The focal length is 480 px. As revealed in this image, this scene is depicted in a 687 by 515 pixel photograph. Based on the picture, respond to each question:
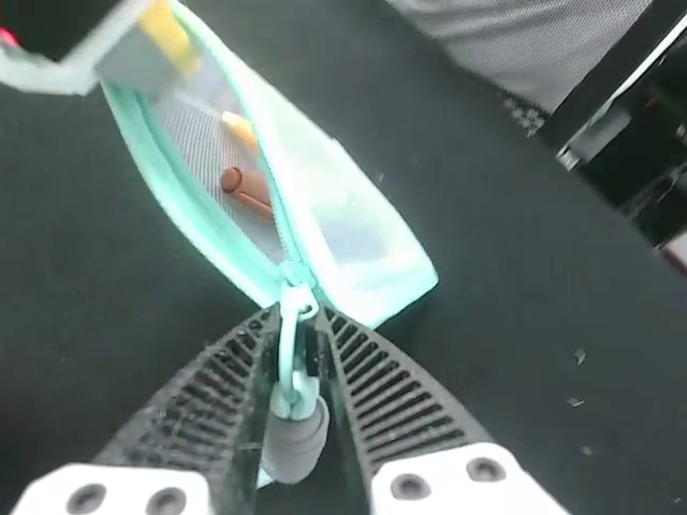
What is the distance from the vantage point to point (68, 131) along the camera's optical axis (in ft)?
0.94

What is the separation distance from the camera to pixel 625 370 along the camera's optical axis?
0.33 meters

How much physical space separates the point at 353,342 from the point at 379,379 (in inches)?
0.54

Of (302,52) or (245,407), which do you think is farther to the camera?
(302,52)

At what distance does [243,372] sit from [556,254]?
31.5cm

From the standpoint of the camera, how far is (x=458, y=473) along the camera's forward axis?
0.08 meters

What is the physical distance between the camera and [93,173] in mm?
277

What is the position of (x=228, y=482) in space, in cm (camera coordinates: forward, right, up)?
(7.8, -2.0, -3.6)

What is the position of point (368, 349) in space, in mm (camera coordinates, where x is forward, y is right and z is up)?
(110, 4, -21)

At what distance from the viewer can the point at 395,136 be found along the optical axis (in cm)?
37.3

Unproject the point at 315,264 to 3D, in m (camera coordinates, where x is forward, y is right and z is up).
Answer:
(0.155, -0.012, -0.002)

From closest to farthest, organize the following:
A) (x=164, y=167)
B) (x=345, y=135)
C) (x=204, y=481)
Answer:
(x=204, y=481), (x=164, y=167), (x=345, y=135)

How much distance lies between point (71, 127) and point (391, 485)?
29.6cm

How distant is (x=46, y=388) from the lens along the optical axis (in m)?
0.21

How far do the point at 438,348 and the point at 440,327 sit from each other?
0.045 ft

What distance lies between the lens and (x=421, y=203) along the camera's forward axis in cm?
34.6

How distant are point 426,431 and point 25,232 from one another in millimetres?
246

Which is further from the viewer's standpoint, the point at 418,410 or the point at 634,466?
the point at 634,466

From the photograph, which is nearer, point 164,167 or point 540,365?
point 164,167

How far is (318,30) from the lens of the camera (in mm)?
411

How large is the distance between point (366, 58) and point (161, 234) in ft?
0.80

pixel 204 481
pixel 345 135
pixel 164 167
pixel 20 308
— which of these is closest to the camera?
pixel 204 481

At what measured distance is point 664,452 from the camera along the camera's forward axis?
0.30 meters
